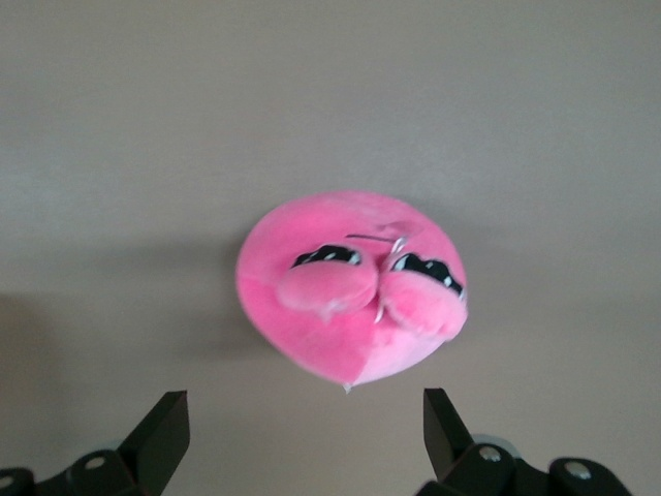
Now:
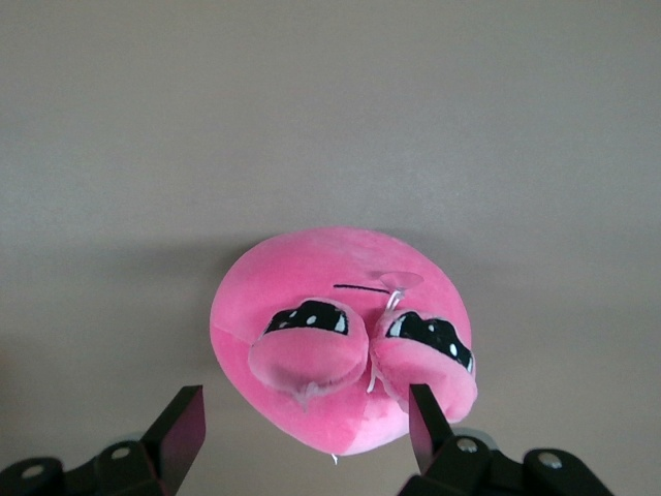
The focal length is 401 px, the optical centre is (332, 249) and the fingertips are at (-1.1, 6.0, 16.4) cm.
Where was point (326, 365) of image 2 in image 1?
[344, 286]
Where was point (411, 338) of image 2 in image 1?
[412, 270]
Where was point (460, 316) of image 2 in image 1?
[455, 263]
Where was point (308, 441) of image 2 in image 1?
[324, 372]
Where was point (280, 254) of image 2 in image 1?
[298, 212]
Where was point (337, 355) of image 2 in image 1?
[352, 280]
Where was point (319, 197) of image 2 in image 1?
[330, 167]
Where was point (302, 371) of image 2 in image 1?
[324, 292]
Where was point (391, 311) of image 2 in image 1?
[396, 254]
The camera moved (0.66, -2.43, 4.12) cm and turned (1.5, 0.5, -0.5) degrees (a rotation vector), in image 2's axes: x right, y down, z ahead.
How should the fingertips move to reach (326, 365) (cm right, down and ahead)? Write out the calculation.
In image 1: (344, 286)
Lens distortion: small
Without the rotation = (344, 286) rotated by (-1.5, -0.5, 0.5) degrees = (340, 297)
Disparity in y = 297 − 365 = -68 px
Pixels from centre = 297 − 249 = 48 px
Depth = (focal length × move down − pixels from centre × move ahead) / disparity = (401 × (-2.43) − 48 × 4.12) / (-68) = (-974.43 − 197.76) / (-68) = -1172.19 / (-68) = 17.2 cm
Right of the camera = (x − centre x) × depth / focal length = (326 − 332) × 17.2 / 401 = -0.3 cm
Down from the camera = (y − centre y) × depth / focal length = (365 − 249) × 17.2 / 401 = 5.0 cm
From the fingertips = (right, down, depth) − fingertips = (-0.3, 5.0, 17.2) − (-1.1, 6.0, 16.4) = (0.8, -1.0, 0.8) cm
Would the fingertips close on that exact spot? maybe
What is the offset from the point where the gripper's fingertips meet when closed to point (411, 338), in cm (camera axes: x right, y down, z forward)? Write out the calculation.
In image 1: (412, 270)
Lens distortion: small
Without the rotation = (412, 270) rotated by (-1.5, -0.5, 0.5) degrees = (408, 281)
Disparity in y = 281 − 338 = -57 px
Pixels from centre = 281 − 249 = 32 px
Depth = (focal length × move down − pixels from centre × move ahead) / disparity = (401 × (-2.43) − 32 × 4.12) / (-57) = (-974.43 − 131.84) / (-57) = -1106.27 / (-57) = 19.4 cm
Right of the camera = (x − centre x) × depth / focal length = (411 − 332) × 19.4 / 401 = 3.8 cm
Down from the camera = (y − centre y) × depth / focal length = (338 − 249) × 19.4 / 401 = 4.3 cm
From the fingertips = (right, down, depth) − fingertips = (3.8, 4.3, 19.4) − (-1.1, 6.0, 16.4) = (4.9, -1.7, 3.0) cm
Would the fingertips close on that exact spot? no
